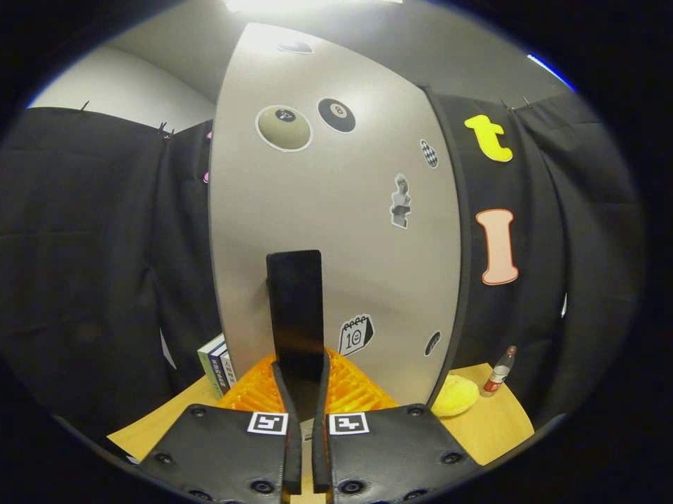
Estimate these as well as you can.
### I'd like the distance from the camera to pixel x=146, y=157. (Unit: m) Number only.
0.680

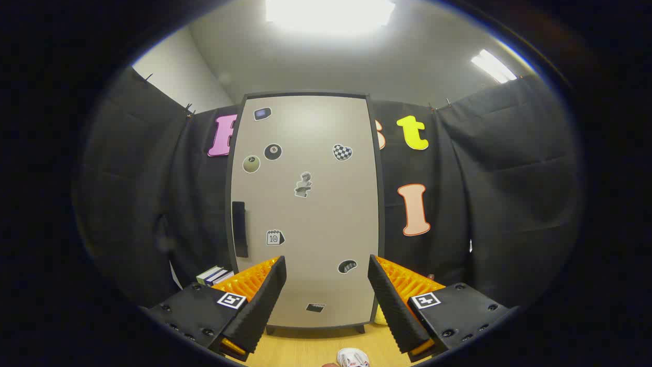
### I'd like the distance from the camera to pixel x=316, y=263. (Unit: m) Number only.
0.344

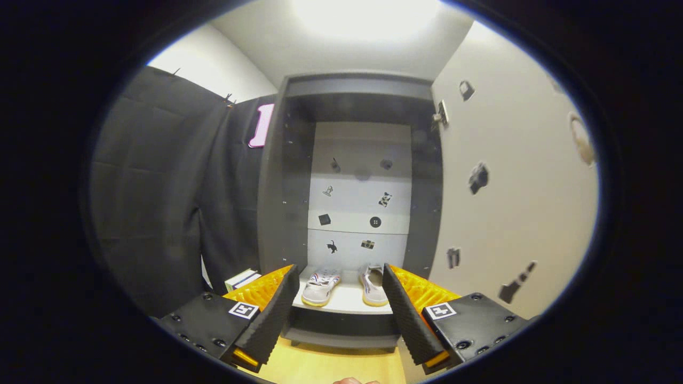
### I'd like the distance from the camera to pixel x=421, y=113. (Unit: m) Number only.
0.411

